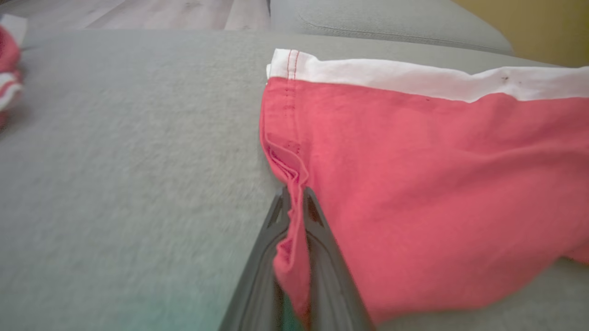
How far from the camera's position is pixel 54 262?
0.267ft

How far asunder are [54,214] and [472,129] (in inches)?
8.79

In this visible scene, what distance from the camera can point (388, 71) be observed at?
0.521 ft

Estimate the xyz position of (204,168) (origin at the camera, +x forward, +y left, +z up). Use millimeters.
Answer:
(113, 46, 4)

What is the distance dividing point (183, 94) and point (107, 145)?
2.26 inches

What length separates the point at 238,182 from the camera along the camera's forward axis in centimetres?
11.0

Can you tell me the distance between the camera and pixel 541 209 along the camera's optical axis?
10.3 centimetres

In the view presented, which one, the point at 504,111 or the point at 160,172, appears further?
the point at 504,111

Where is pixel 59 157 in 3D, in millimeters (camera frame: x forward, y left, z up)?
(110, 122, 10)

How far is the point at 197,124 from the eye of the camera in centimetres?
13.3

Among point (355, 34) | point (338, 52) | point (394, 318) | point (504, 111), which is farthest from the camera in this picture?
point (355, 34)

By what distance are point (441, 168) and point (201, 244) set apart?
12.0cm

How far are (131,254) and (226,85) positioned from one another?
12.4cm

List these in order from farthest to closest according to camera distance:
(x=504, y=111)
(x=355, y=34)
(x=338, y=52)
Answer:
1. (x=355, y=34)
2. (x=338, y=52)
3. (x=504, y=111)

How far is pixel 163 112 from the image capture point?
0.14m

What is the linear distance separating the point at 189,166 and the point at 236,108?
0.05 m

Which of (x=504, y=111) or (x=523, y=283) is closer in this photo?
(x=523, y=283)

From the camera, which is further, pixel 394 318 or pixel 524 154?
pixel 524 154

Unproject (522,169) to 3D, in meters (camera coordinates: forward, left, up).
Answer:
(0.116, -0.123, 0.004)

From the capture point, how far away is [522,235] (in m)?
0.10

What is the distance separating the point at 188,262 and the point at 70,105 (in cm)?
13.9

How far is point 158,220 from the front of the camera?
9.5cm

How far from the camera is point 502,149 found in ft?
0.43
